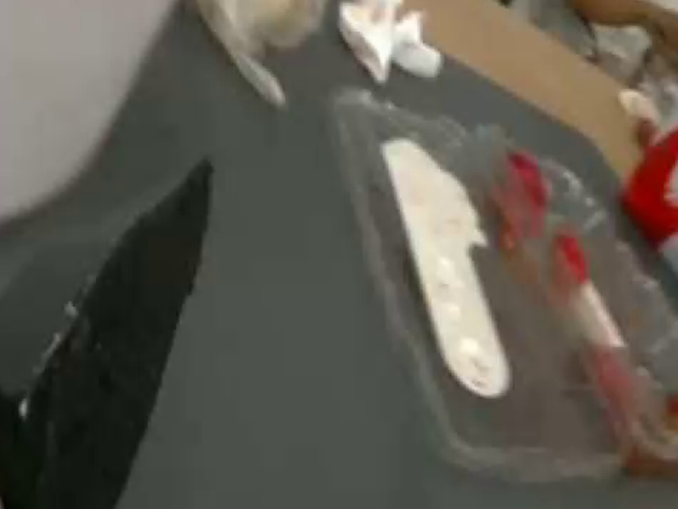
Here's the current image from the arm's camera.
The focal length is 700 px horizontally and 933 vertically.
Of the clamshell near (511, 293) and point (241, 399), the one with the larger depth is the clamshell near (511, 293).
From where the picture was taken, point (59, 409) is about 3.4 inches away.
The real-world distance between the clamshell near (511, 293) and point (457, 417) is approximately 3.9 inches.
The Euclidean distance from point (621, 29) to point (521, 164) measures 70.2 inches.
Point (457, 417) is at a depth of 11.3 inches.
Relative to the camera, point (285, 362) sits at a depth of 10.2 inches.
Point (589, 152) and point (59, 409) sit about 25.3 inches from each other.
